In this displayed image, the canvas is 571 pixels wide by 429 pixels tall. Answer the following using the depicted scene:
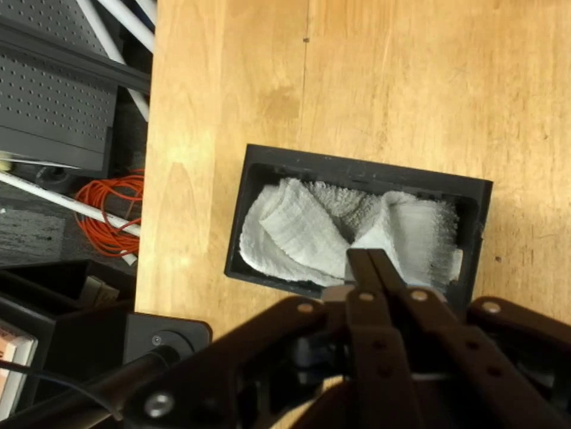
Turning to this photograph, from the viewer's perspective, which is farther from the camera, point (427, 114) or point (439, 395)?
point (427, 114)

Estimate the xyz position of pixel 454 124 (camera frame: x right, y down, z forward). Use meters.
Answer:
(0.136, -0.072, 0.351)

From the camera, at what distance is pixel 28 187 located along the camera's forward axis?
144.2 centimetres

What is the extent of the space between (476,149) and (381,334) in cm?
28.9

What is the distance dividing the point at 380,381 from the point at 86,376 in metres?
1.143

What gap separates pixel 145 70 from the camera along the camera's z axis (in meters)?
1.373

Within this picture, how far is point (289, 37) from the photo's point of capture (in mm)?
387

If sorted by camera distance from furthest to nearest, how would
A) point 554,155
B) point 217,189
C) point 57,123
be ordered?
point 57,123, point 217,189, point 554,155

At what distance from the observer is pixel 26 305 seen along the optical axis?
0.935 m

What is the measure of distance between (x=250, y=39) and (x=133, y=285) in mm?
1129

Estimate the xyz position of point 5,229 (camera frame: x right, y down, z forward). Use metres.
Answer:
(-0.977, 0.053, 1.527)

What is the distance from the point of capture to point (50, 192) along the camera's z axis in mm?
1409

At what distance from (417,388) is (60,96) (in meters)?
1.176

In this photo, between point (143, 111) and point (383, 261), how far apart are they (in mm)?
1318

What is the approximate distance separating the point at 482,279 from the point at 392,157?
119mm

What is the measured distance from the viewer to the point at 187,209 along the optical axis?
404 millimetres

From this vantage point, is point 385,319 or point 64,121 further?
point 64,121

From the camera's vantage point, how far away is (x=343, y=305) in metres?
0.130

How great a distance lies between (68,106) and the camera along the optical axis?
1097 mm

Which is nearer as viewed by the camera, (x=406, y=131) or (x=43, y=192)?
(x=406, y=131)

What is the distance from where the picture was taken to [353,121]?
1.215ft

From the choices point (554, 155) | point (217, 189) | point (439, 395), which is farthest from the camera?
point (217, 189)

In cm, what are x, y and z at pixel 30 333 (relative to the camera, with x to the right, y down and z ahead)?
(-52.7, 24.7, 90.2)
